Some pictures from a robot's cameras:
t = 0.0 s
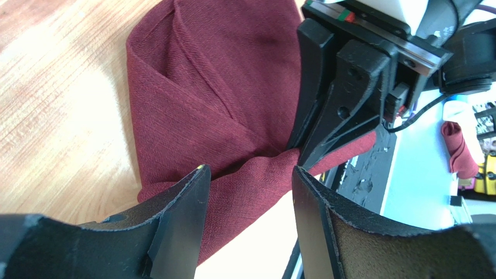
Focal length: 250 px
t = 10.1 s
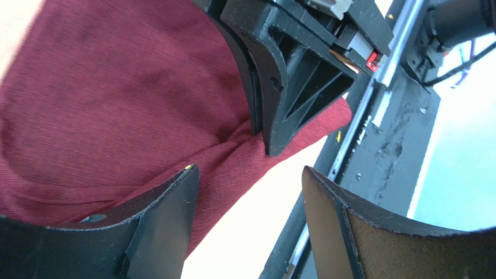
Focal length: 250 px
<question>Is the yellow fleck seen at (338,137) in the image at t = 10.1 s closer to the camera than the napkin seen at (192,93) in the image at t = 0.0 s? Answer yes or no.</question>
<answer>no</answer>
